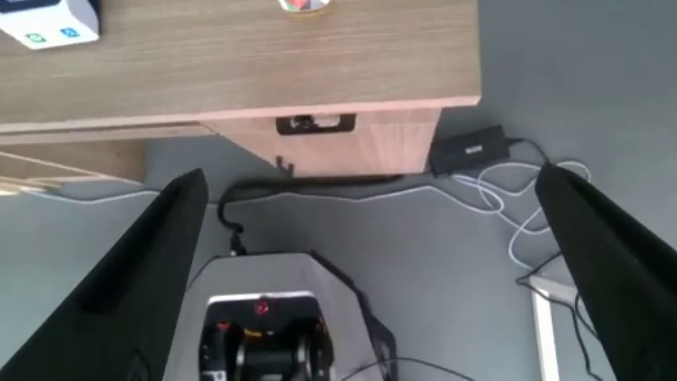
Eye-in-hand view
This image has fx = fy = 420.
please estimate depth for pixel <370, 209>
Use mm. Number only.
1179
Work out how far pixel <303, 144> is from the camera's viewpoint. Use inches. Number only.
27.9
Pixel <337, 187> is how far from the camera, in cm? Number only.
120.0
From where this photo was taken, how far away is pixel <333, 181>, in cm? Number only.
120.4
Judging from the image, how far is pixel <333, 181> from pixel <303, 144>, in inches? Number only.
19.7
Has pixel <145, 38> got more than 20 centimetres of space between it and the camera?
yes
